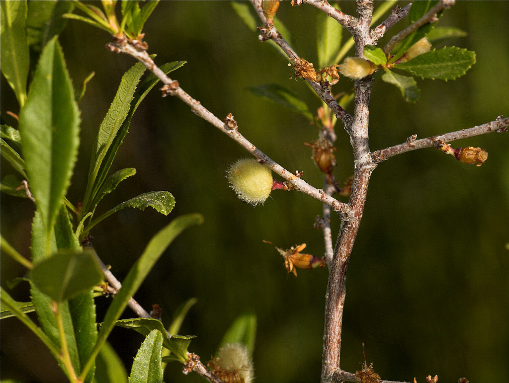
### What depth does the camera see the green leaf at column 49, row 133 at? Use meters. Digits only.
0.091

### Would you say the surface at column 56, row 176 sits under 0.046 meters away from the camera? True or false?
False

